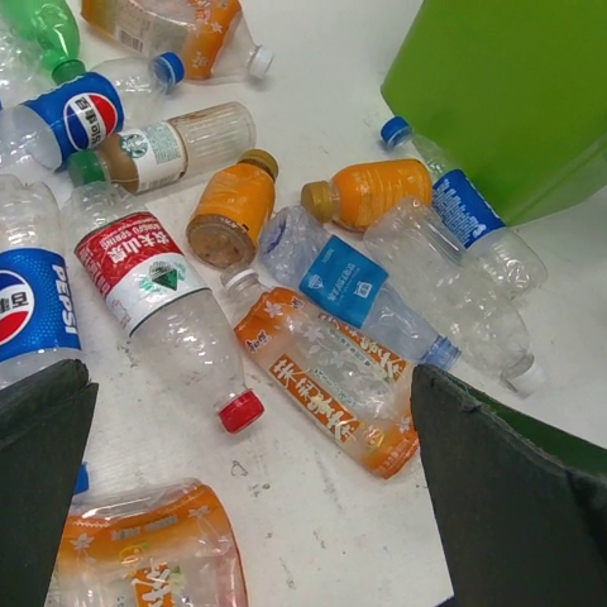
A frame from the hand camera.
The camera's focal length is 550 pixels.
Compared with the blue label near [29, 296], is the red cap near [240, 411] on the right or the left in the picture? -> Right
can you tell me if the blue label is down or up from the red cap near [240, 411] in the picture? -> Up
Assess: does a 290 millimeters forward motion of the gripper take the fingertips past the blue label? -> Yep
